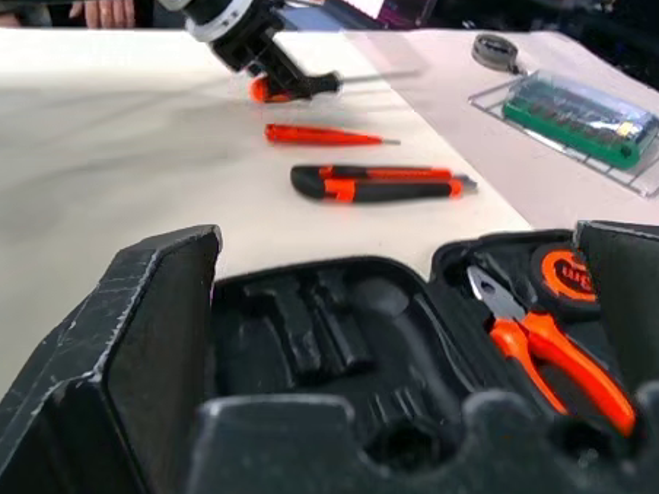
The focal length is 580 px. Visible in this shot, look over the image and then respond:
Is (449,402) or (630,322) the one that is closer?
(630,322)

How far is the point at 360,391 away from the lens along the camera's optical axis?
0.285 meters

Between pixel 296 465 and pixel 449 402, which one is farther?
pixel 449 402

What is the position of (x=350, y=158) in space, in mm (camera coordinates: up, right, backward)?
(75, 18, -484)

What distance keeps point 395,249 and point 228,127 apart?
0.190m

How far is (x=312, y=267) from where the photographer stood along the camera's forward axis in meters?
0.334

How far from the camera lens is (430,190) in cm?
44.8

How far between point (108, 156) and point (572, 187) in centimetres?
39.1

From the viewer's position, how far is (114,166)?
1.385ft

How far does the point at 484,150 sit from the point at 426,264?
196mm

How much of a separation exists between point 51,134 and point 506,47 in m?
0.555

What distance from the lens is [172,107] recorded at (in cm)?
50.2

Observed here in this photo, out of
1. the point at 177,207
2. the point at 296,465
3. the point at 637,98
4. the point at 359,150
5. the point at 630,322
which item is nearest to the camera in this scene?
the point at 296,465

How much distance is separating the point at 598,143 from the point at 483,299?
29.3cm

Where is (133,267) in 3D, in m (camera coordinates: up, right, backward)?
(-0.003, -0.025, -0.075)

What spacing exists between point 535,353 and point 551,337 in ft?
0.042

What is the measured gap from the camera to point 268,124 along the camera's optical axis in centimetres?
47.2

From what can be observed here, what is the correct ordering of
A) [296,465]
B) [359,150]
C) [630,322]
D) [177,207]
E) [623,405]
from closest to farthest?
1. [296,465]
2. [630,322]
3. [623,405]
4. [177,207]
5. [359,150]

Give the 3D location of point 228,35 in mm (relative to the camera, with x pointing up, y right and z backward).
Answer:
(164, -78, -445)

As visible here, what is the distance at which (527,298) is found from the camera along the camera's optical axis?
34.3 cm

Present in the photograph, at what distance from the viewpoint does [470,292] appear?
1.141 feet

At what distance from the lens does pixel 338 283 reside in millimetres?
334

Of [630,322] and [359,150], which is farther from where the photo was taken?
[359,150]
